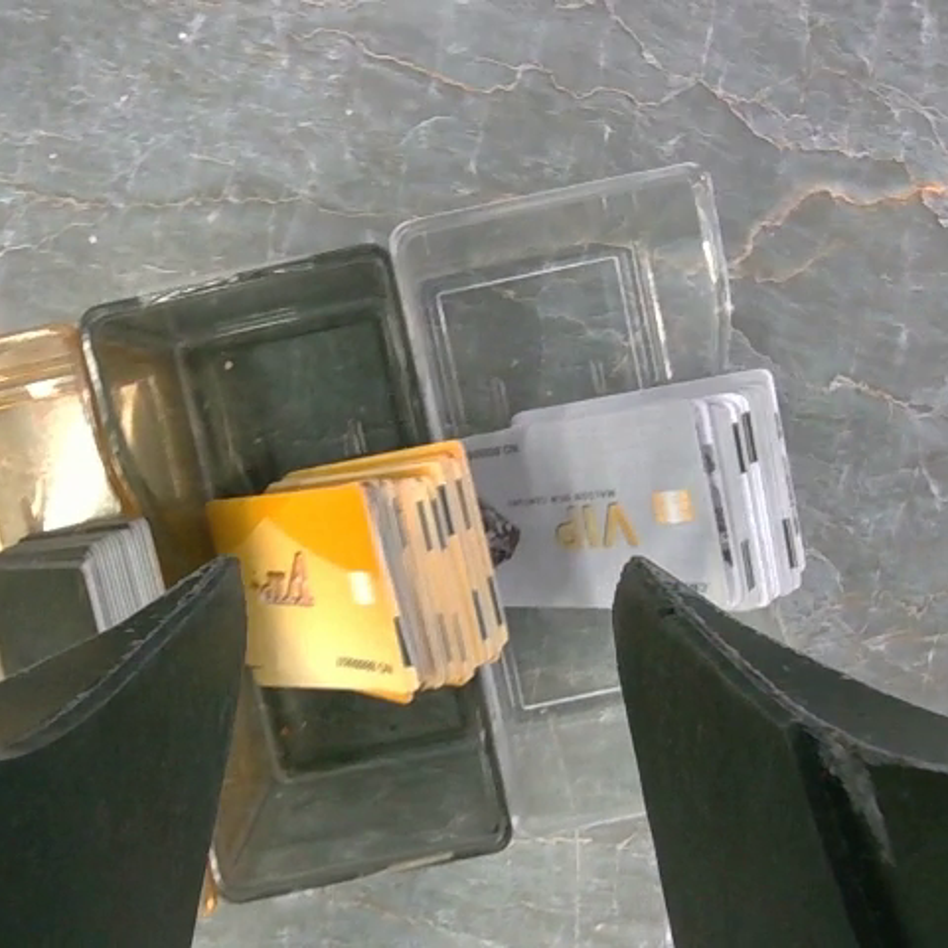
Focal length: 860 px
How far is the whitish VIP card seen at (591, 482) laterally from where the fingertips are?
Roughly 44 mm right.

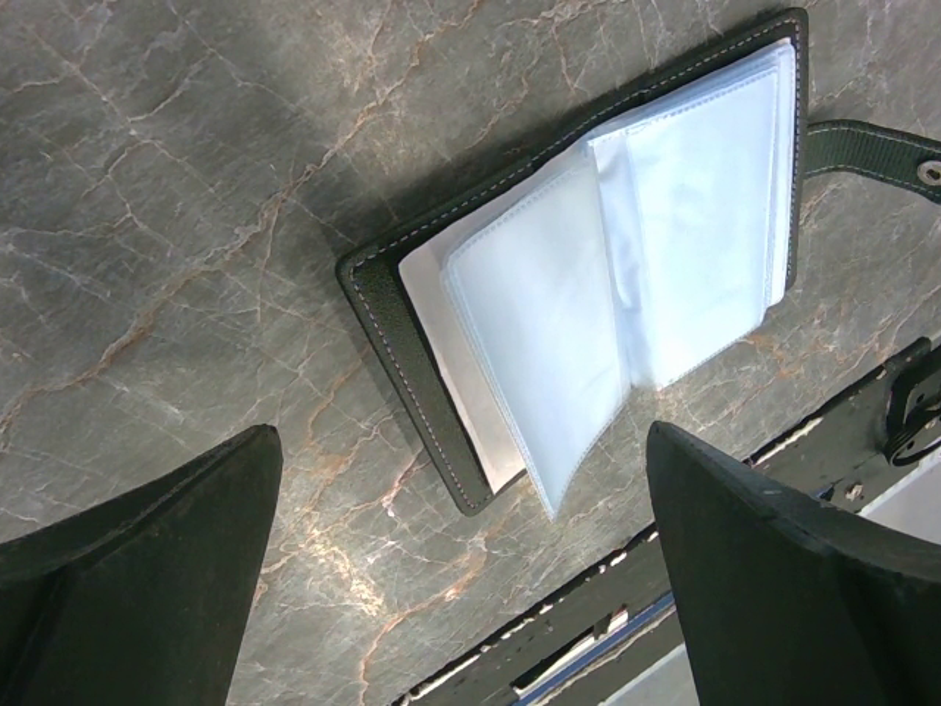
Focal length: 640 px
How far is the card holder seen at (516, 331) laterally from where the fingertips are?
Roughly 15 mm right.

